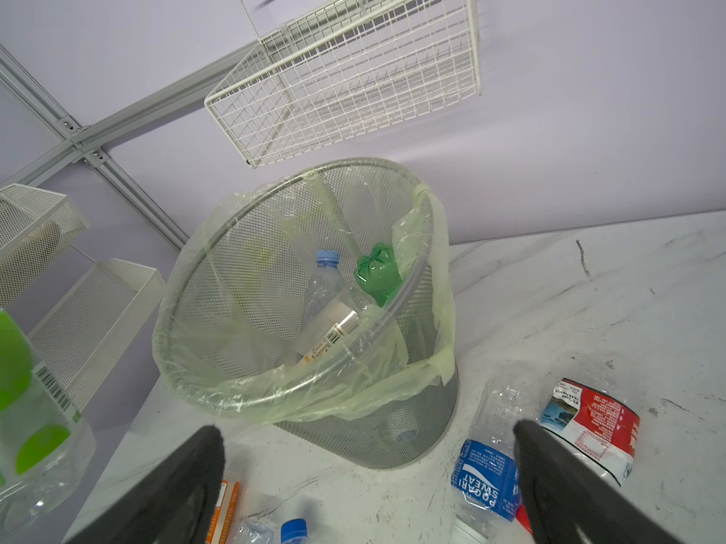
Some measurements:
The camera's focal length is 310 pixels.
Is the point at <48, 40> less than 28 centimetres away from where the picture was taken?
no
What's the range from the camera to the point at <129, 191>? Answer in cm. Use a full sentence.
From the lens, the point at <129, 191> is about 68.3 centimetres away.
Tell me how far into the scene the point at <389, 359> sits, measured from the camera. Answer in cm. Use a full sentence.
The range from the camera to the point at <389, 359> is 20.4 centimetres.
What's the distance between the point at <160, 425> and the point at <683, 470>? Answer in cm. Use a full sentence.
The point at <683, 470> lies at a distance from the point at <160, 425> of about 77.0 centimetres.
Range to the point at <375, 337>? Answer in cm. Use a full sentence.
The distance from the camera to the point at <375, 337> comes out to 18.8 centimetres.
